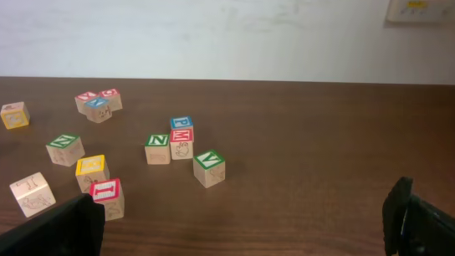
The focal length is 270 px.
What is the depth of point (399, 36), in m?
0.59
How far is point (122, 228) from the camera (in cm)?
28.2
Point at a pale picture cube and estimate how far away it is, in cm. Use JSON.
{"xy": [65, 148], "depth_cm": 35.2}
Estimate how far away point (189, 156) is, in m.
0.38
